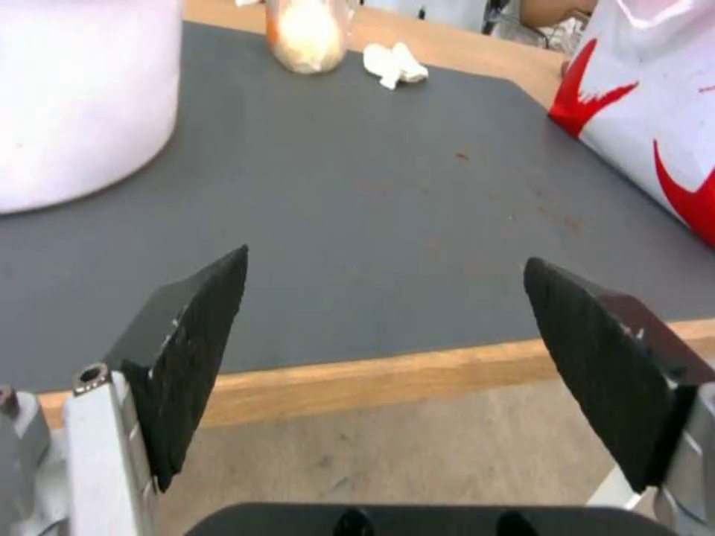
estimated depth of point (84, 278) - 6.6 inches
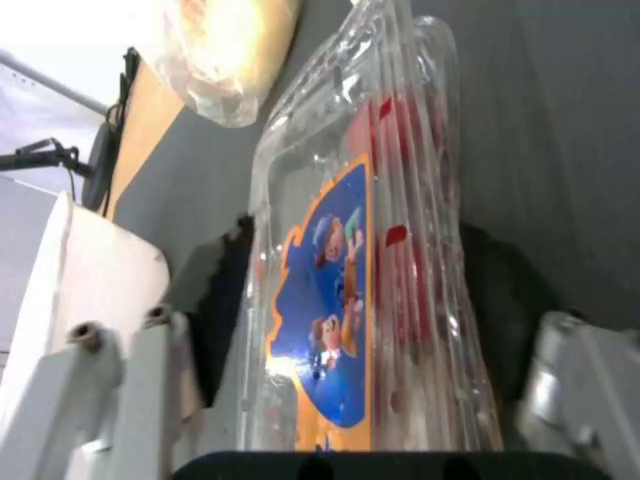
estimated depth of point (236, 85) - 8.2 inches
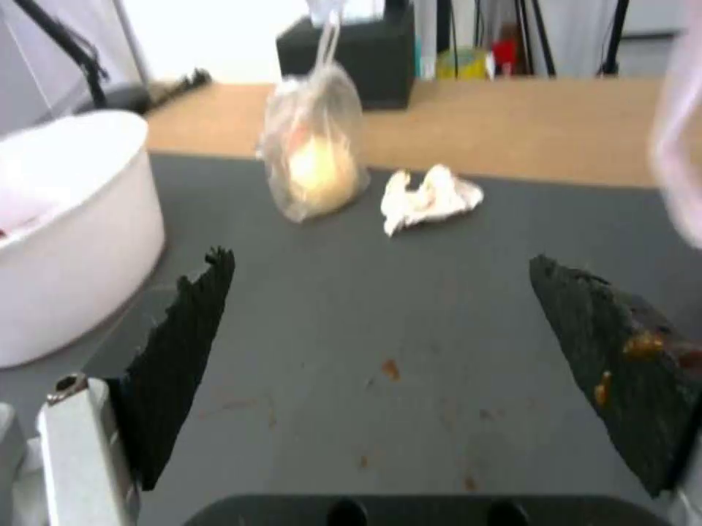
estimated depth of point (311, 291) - 11.9 inches
